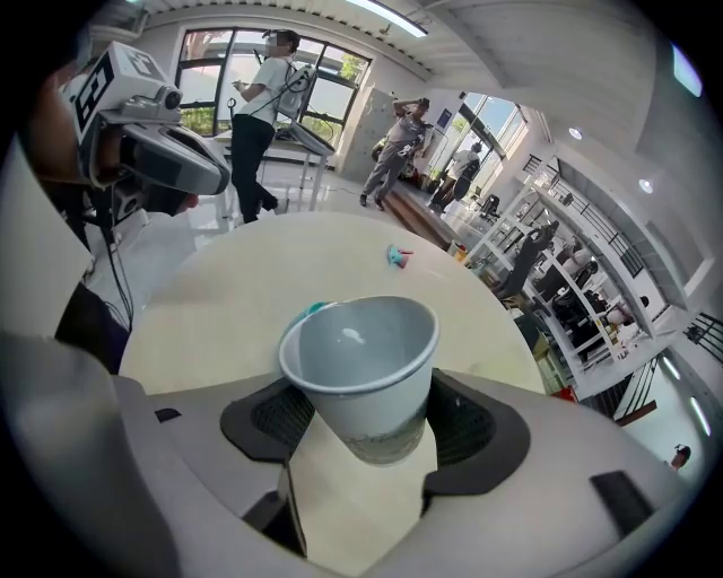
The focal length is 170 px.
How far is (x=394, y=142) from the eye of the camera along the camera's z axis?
6.127ft

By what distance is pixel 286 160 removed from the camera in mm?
2923

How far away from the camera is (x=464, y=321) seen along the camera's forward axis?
40.3cm

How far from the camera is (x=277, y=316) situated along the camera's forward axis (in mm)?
239

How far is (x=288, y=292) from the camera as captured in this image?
0.272 m

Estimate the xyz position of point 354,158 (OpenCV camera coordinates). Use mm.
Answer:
(-299, -2591, 2924)

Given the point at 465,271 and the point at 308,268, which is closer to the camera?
the point at 308,268

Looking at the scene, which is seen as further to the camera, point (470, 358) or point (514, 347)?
point (514, 347)

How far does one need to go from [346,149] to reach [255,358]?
12.641 ft

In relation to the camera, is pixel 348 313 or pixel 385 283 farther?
pixel 385 283

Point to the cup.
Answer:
[364, 367]

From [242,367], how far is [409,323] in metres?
0.218

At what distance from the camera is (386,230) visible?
55.8 cm

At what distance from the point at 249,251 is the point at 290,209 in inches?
78.06

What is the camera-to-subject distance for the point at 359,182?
3402 mm

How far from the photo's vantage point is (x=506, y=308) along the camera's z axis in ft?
3.892

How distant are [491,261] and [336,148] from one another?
383.1 centimetres

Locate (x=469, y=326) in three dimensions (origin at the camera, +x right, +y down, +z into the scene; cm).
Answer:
(25.7, 10.0, 39.5)
